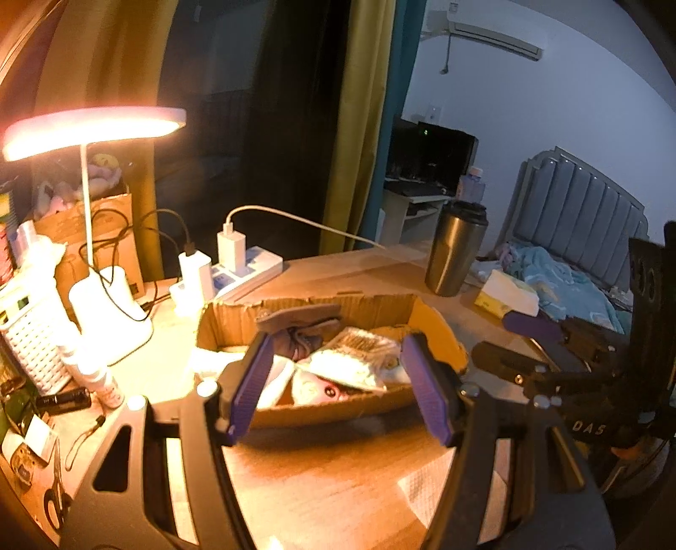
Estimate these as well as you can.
**Question:** In this picture, how far from the camera is the steel tumbler at 456,250 (centimeters)?
**Answer:** About 39.7 cm.

**Question:** So how far away from us is the grey-purple cloth at 302,334 in this picture (centimeters)?
**Answer:** About 27.0 cm.

**Question:** Is the gap between the camera and the shallow cardboard box at 372,309 smaller than 20 cm? True or false?
**Answer:** False.

**Question:** Depth of the power strip at 243,271 from the viewer (centimeters)?
**Answer:** About 38.7 cm.

**Question:** Along the optical axis, what's the offset from point 282,383 to point 341,202 (centimeters)?
**Answer:** About 71.1 cm.

